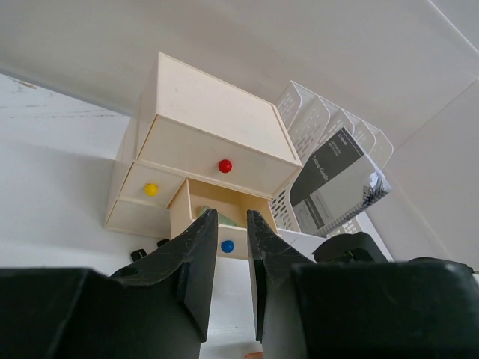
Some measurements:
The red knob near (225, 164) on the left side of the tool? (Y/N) Y
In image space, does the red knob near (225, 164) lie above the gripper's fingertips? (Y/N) Y
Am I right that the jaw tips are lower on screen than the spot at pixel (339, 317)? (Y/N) N
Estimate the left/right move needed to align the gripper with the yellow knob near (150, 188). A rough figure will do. 121mm left
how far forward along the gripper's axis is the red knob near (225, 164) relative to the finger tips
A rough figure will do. 192mm
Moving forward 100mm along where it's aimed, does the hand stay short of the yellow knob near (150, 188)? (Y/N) Y
